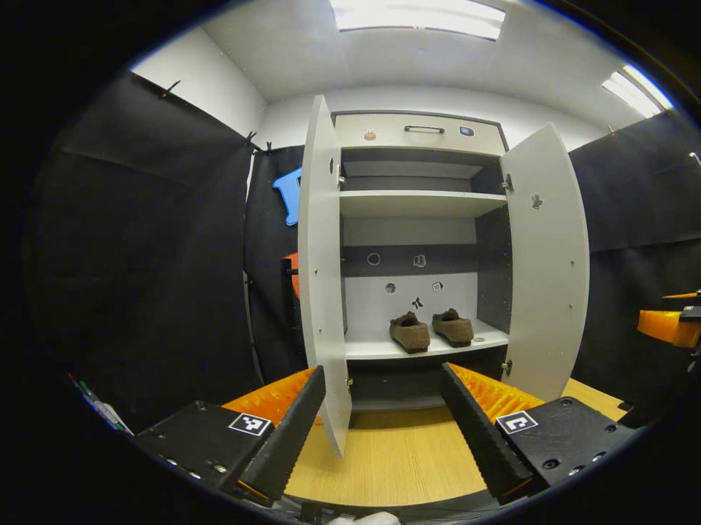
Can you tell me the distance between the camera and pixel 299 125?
1517mm

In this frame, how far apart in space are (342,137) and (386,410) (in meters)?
0.921

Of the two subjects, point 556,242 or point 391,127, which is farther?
point 391,127

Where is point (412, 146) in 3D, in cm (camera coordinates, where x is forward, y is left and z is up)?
(55.4, -16.1, 36.7)

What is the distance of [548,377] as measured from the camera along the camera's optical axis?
301 millimetres

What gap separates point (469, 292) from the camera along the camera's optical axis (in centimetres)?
78.1

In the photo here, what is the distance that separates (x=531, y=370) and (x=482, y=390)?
482 millimetres

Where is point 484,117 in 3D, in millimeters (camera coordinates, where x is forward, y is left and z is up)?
(1376, -1074, 1438)

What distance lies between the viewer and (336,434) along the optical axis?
0.327m

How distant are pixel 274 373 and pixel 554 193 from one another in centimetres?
142.9

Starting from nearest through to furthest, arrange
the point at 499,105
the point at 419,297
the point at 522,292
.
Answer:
the point at 522,292
the point at 419,297
the point at 499,105

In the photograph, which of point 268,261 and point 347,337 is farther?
point 268,261

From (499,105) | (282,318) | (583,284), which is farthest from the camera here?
(499,105)

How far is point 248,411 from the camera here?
8.6 centimetres

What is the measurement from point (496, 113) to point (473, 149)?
1.682m

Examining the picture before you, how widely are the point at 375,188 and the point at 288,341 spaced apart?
91.7 centimetres

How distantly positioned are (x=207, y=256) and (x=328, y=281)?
72.1cm

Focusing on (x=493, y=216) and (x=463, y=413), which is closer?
(x=463, y=413)

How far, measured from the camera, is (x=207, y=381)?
702 mm

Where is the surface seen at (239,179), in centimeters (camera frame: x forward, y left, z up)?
(104.1, 58.2, 48.1)

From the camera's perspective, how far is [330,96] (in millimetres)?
1522

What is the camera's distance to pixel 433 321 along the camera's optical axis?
670 millimetres

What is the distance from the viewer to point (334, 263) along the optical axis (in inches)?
18.85
